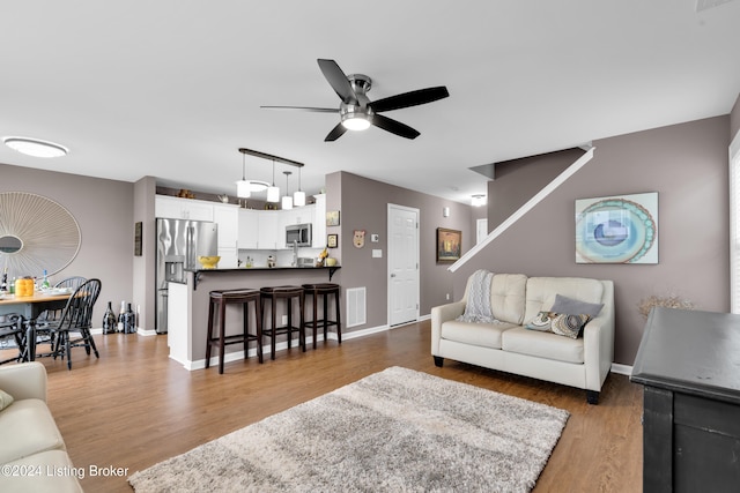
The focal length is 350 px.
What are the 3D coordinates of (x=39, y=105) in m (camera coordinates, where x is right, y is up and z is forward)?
(-2.67, 1.14, 2.79)

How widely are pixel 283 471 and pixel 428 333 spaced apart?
12.4 ft

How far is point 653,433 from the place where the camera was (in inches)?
26.7

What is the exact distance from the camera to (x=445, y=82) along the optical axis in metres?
2.48

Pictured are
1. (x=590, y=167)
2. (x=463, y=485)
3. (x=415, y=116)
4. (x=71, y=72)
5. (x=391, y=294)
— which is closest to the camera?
(x=463, y=485)

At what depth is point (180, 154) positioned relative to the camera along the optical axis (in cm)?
412

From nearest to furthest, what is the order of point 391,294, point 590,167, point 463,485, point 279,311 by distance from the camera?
1. point 463,485
2. point 590,167
3. point 279,311
4. point 391,294

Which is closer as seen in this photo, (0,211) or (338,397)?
(338,397)

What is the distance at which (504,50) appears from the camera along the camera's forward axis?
6.85 ft

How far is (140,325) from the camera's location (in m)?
5.39

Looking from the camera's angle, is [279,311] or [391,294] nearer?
[279,311]

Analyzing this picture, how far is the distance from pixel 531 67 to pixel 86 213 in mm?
6116

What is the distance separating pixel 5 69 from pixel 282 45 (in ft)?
6.21

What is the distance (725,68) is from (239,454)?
396cm

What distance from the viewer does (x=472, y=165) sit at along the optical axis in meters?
4.68

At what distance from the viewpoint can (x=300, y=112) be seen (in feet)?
9.70

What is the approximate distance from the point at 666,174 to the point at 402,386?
3.23 meters

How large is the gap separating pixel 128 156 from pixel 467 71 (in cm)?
407

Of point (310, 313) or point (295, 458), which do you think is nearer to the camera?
point (295, 458)

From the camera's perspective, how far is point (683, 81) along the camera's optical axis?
247 centimetres

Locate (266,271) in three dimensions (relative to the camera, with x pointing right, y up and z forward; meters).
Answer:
(-1.29, -0.32, 4.29)

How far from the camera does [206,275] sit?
3.77 metres

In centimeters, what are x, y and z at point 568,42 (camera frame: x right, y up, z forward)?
(116, 119, 201)
